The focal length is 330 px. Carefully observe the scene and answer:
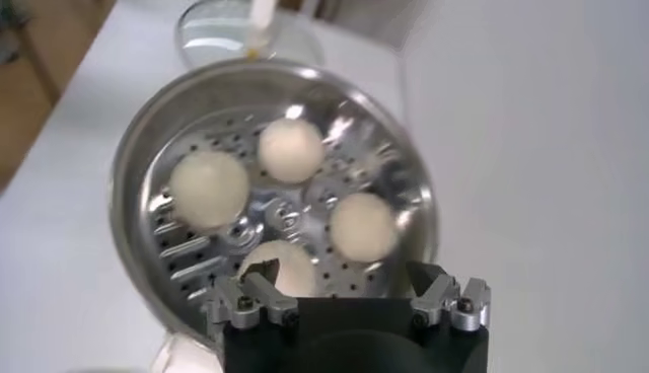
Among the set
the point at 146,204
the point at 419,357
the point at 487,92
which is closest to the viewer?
the point at 419,357

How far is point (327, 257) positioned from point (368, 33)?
1.986ft

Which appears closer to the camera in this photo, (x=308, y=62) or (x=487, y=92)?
(x=487, y=92)

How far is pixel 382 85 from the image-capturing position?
0.702 meters

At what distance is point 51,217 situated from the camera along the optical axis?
1.360ft

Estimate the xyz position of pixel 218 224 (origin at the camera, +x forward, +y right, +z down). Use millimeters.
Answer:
(323, -107, 36)

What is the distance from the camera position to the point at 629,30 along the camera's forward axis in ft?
1.198

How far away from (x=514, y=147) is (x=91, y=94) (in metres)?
0.618

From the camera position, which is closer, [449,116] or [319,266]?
[319,266]

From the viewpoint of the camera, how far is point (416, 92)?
28.54 inches

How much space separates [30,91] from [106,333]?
50.83 inches

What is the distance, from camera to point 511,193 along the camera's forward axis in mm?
433

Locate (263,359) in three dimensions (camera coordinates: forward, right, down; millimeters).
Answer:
(128, -25, 66)

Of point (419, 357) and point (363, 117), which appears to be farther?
point (363, 117)

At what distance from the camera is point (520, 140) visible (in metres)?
0.435

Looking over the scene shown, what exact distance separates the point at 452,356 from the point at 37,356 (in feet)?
1.449

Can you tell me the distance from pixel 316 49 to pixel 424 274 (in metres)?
0.592

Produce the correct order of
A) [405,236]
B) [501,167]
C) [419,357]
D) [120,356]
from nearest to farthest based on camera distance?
[419,357]
[405,236]
[120,356]
[501,167]

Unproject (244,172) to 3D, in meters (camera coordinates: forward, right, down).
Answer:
(0.333, -0.084, -0.015)

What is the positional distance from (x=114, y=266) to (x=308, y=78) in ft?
1.099

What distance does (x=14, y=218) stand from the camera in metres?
0.402

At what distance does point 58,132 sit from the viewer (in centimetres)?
46.1

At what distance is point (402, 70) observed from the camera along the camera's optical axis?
0.744m
